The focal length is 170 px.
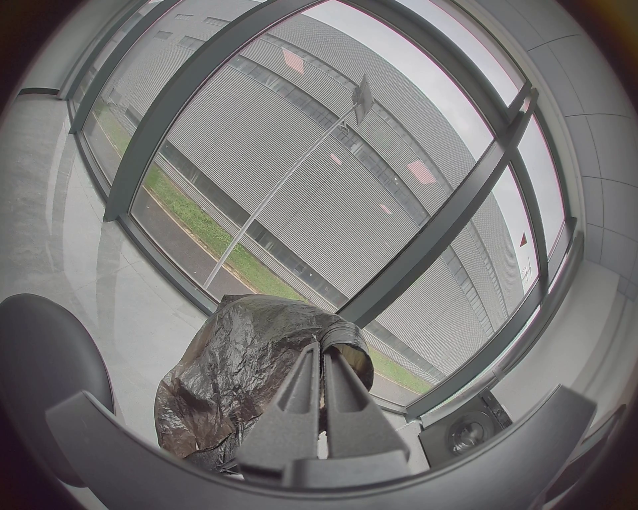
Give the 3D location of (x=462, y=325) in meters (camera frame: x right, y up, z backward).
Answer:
(0.976, -0.474, -0.920)

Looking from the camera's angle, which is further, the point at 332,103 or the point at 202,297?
the point at 202,297

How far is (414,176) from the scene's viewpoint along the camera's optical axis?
713mm

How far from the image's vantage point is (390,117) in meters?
0.637

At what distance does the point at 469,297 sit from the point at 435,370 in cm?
66.1

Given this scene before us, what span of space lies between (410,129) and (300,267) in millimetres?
871

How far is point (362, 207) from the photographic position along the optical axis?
758 mm

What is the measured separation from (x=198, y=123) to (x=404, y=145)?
40.64 inches

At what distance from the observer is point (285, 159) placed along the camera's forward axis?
0.699 meters

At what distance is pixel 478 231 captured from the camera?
0.781 m

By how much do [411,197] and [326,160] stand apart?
0.431 metres

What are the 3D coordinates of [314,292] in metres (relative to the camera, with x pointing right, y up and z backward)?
(-0.028, -0.187, -0.884)

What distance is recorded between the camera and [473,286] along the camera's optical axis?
0.853m

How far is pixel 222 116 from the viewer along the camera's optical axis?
62.6cm

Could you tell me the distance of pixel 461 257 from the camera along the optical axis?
0.807 meters

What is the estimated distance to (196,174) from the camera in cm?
70.8

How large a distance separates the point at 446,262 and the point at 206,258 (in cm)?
129.5

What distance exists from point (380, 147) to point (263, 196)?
1.895 ft

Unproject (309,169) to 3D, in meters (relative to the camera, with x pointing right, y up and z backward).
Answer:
(-0.044, 0.382, -0.708)
